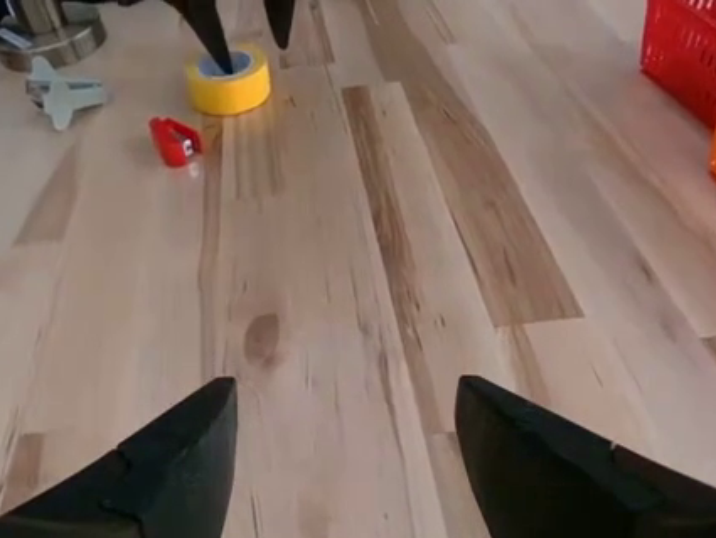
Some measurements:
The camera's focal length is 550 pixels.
Report the yellow tape roll's offset above or below the gripper's aim line in the gripper's frame. Answer in a sentence.

The yellow tape roll is 5.9 cm up.

Operator question: is the yellow tape roll to the gripper's left in this view?

Yes.

Before grasping the red basket seen at x=703, y=32, what lateral and vertical alignment move is needed? Answer in a sentence.

Jog 22.6 cm to the right and 9.3 cm up.

How far away along the pointing direction is the yellow tape roll from the gripper fingertips? Tell me briefly.

About 32.0 cm.

How far past the fingertips, in the pointing direction, is the red basket seen at x=703, y=32? Tell me briefly.

Estimated 26.2 cm.

